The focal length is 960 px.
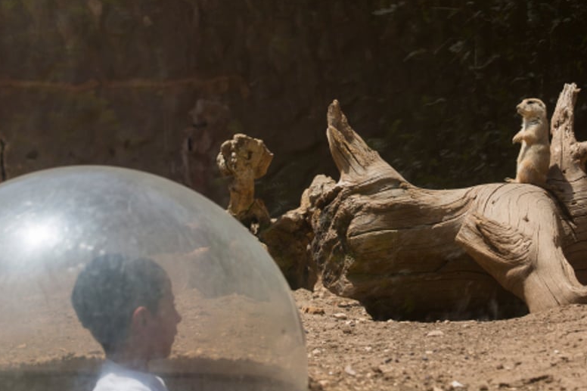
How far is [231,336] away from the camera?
322 cm

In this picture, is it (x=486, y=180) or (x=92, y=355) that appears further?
(x=486, y=180)

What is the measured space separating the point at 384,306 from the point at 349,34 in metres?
3.97

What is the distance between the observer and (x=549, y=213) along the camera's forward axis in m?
5.65

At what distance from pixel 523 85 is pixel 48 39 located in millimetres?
4556

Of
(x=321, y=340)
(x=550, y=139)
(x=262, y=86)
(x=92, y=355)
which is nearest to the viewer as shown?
(x=92, y=355)

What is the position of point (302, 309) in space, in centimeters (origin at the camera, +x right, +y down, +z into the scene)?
(5, 70, 590)

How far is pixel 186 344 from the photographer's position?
3158 mm

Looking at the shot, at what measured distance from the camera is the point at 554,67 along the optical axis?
9308 mm

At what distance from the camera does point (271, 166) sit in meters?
8.96

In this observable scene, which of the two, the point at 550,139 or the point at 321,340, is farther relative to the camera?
the point at 550,139

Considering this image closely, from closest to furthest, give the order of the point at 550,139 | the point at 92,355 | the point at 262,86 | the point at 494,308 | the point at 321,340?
the point at 92,355
the point at 321,340
the point at 494,308
the point at 550,139
the point at 262,86

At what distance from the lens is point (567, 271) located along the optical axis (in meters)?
5.33

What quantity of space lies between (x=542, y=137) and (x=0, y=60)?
521 cm

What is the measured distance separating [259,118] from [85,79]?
5.45 ft

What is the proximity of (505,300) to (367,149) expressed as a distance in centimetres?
127

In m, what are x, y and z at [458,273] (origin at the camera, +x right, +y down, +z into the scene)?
(1.01, 0.47, 5.85)

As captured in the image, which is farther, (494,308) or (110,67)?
(110,67)

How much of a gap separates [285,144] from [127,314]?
6.15 m

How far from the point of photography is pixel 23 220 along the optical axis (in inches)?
127

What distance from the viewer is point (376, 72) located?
9.26m

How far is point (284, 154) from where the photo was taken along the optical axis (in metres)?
9.08

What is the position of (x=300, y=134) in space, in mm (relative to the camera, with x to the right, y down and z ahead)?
(69, -578, 9140)
